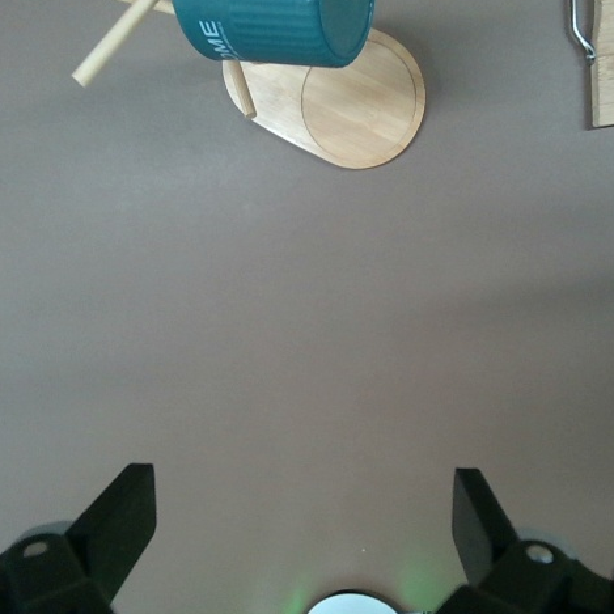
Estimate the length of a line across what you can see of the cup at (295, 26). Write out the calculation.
Actual span: about 11.7 cm
Edge pixels: (181, 26), (371, 26)
Span in the image = 371 - 181 = 190 px
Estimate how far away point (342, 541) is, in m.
0.665
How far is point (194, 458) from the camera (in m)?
0.655
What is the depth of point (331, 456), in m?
0.636
